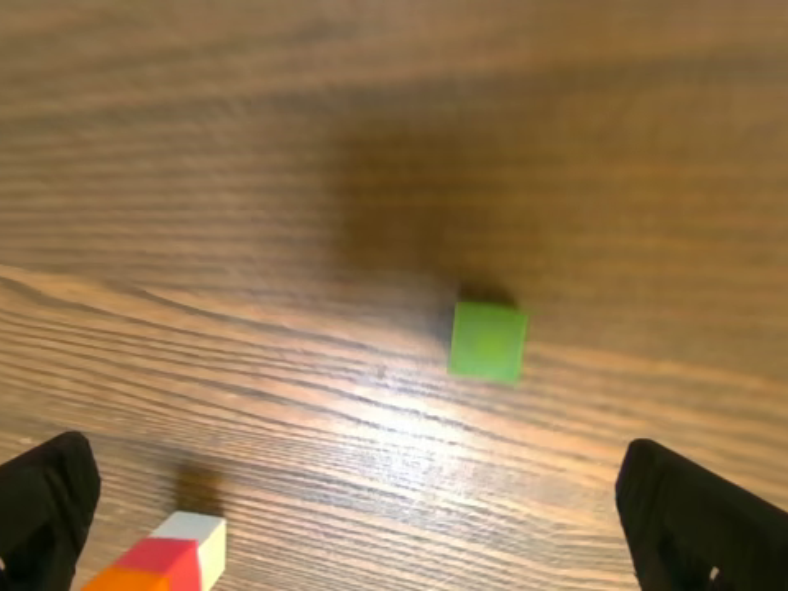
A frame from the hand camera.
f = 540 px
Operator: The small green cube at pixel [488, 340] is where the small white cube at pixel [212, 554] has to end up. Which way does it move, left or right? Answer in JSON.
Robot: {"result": "right"}
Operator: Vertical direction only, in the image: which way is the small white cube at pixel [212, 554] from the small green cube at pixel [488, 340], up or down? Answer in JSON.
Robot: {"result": "down"}
